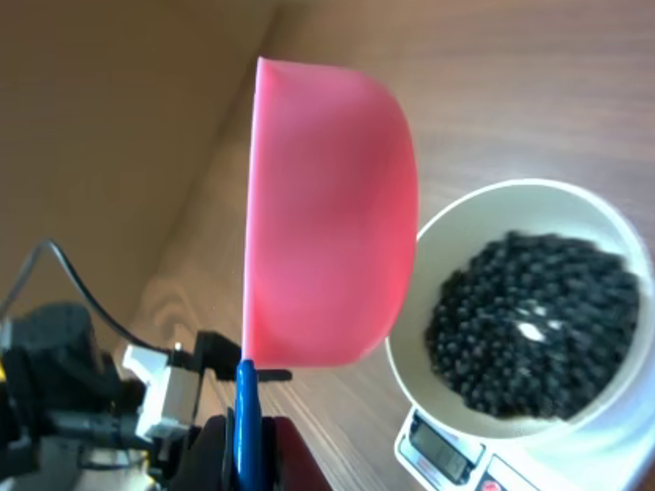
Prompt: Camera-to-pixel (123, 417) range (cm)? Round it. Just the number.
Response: 39

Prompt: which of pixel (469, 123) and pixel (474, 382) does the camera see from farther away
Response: pixel (469, 123)

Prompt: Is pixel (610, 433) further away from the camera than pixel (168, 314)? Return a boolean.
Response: False

